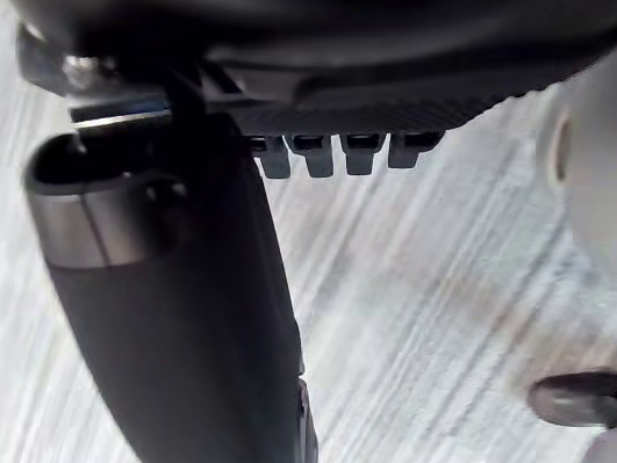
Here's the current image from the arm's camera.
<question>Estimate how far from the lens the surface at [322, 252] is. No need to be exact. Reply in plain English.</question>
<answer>It's roughly 22 inches from the lens.</answer>
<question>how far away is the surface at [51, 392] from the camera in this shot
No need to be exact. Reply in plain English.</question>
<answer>Its depth is about 28 inches.</answer>
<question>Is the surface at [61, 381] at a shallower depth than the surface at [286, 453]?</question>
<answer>No</answer>
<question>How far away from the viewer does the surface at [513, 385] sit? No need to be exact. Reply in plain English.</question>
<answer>Somewhere near 21 inches.</answer>
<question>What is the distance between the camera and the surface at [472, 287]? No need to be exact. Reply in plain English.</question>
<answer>It's 21 inches away.</answer>
